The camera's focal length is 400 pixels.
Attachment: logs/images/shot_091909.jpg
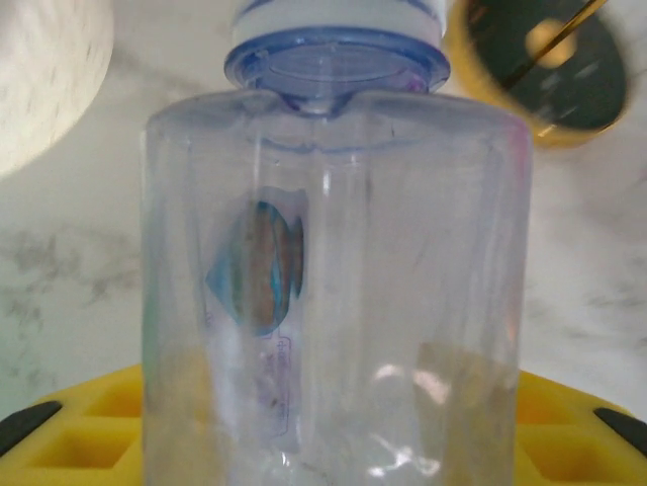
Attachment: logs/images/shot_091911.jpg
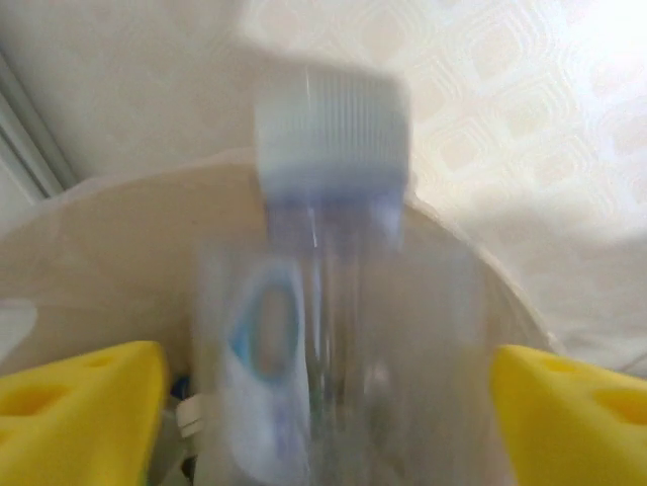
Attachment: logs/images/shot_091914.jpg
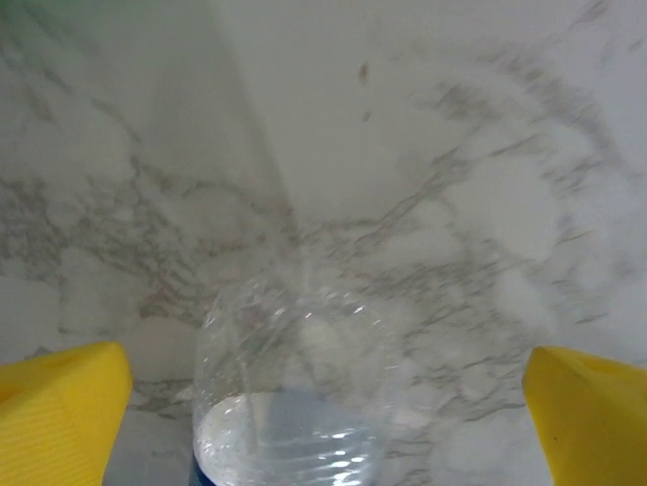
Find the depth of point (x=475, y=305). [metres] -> around 0.168 m
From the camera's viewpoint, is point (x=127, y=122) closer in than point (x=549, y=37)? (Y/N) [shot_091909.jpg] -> Y
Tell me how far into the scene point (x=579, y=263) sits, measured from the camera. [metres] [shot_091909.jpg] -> around 0.273 m
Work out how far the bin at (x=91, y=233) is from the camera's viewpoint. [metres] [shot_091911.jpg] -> around 0.199 m
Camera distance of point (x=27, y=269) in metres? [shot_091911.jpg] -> around 0.184 m
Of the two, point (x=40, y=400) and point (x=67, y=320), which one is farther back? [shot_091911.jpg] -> point (x=67, y=320)
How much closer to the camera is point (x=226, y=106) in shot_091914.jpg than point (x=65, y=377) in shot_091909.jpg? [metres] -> 0.044 m
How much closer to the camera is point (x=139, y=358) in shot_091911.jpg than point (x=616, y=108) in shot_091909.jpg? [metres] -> 0.210 m
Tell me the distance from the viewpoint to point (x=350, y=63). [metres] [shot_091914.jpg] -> around 0.150 m
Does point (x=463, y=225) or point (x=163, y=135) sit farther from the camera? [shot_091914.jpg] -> point (x=463, y=225)
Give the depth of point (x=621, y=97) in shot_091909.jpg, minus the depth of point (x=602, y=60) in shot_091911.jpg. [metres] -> 0.089 m
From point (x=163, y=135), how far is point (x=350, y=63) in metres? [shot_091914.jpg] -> around 0.074 m
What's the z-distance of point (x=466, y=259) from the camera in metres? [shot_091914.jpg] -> around 0.166 m
